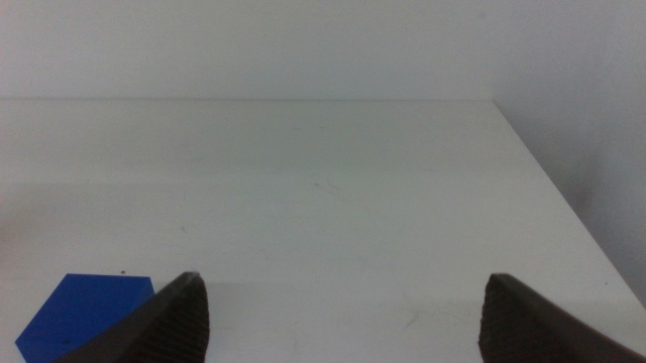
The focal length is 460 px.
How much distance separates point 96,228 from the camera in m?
0.388

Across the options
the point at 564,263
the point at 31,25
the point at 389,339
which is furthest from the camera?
the point at 31,25

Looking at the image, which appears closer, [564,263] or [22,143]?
[564,263]

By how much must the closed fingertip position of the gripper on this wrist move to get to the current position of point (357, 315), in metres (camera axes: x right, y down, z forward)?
(0.020, 0.055, 0.185)

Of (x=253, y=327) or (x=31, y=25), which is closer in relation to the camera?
(x=253, y=327)

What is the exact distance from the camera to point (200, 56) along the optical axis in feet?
1.990

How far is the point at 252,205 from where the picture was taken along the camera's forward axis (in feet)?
1.359

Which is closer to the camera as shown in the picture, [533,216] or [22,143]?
[533,216]

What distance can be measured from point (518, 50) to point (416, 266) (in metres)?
0.382

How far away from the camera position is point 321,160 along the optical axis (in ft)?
1.589

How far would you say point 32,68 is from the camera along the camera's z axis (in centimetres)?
62.5

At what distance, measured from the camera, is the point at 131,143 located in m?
0.524

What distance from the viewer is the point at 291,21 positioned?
57.8 cm

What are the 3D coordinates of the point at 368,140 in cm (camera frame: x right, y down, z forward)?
(6.1, -5.0, 52.4)

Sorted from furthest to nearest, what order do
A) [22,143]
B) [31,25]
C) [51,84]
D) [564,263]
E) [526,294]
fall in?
[51,84]
[31,25]
[22,143]
[564,263]
[526,294]

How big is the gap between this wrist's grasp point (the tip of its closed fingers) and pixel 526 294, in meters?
0.043

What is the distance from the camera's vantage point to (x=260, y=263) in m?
0.347

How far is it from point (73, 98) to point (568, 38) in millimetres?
666

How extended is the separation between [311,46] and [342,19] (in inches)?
2.05

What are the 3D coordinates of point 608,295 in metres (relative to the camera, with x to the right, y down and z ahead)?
(0.202, 0.078, 0.316)

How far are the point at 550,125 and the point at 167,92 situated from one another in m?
0.534

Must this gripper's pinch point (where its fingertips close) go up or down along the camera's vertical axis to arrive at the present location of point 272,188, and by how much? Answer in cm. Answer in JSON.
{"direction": "up", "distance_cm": 2.8}

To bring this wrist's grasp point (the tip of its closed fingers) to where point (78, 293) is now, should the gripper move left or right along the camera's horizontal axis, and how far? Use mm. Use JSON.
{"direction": "left", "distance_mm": 139}

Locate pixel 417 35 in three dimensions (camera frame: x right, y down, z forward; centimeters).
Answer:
(12.8, -18.8, 58.1)

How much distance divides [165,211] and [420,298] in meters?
0.233

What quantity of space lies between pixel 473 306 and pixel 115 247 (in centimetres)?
27.4

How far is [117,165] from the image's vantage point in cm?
47.9
